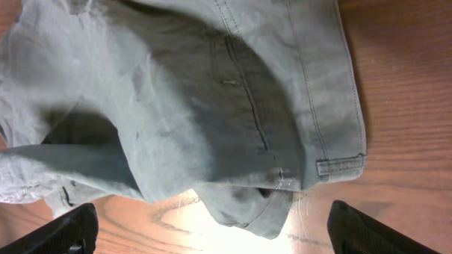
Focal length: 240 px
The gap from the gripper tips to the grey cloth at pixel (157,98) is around 10.6 centimeters.
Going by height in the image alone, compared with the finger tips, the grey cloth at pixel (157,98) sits higher.
